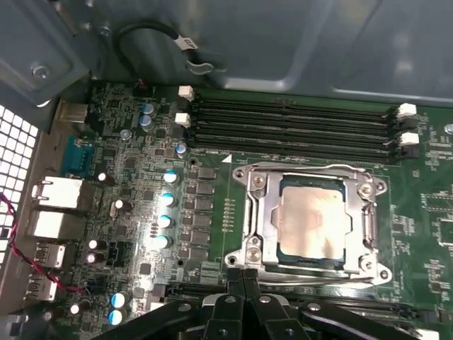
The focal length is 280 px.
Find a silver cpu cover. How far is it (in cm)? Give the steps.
Location: (316, 219)
Endpoints: (307, 279), (315, 167)
Apparent size = √((315 - 307)² + (279 - 167)²) = 112 px
Physical size ≈ 7.1 cm
Depth = focal length · physical size / apparent size = 280 · 7.1 / 112 = 17.8 cm
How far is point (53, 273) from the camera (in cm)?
16.1
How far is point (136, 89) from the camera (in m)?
0.205
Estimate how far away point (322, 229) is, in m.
0.172
